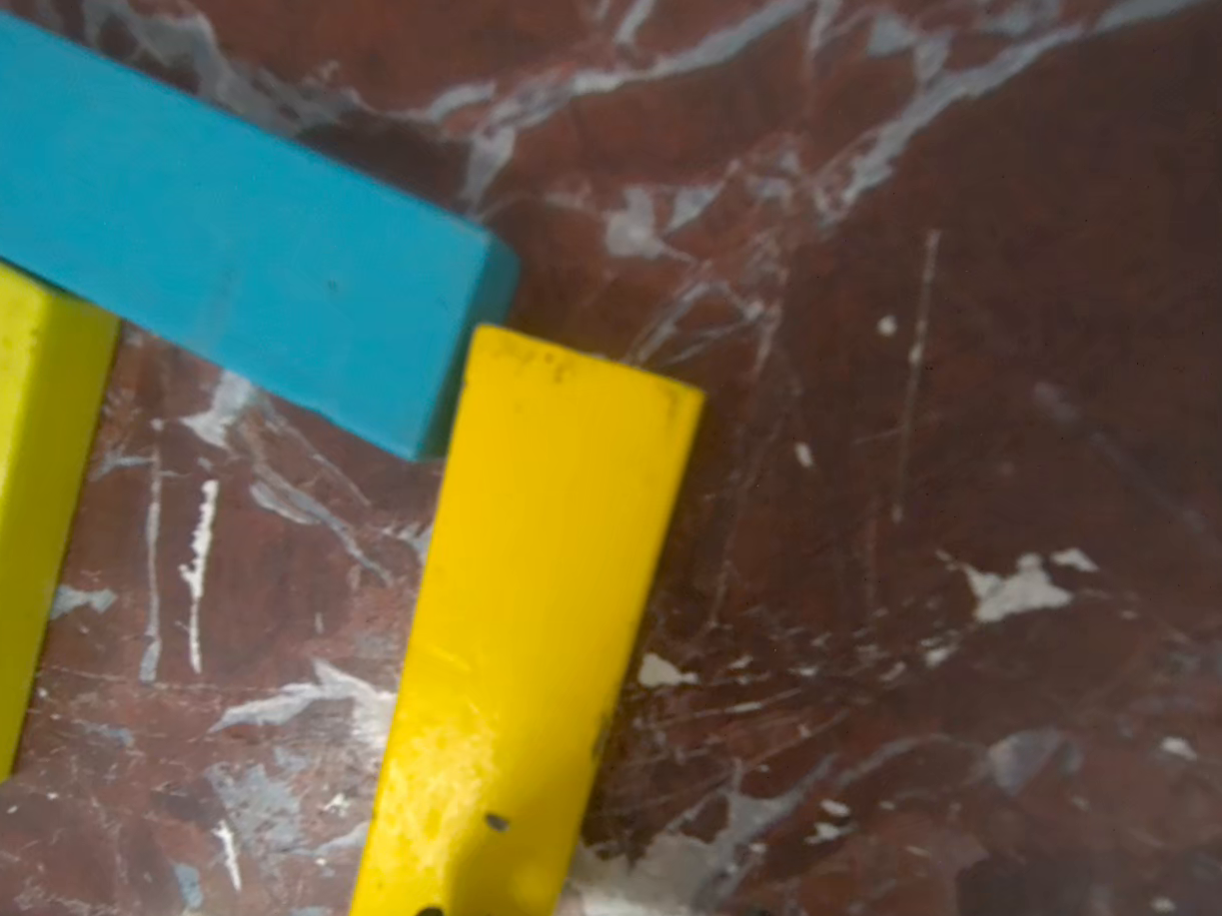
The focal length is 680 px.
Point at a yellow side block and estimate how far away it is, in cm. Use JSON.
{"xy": [532, 655], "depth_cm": 9.1}
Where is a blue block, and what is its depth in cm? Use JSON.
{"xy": [191, 220], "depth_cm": 9.0}
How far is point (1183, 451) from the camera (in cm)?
8.6
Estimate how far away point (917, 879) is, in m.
0.10
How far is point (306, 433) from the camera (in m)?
0.11
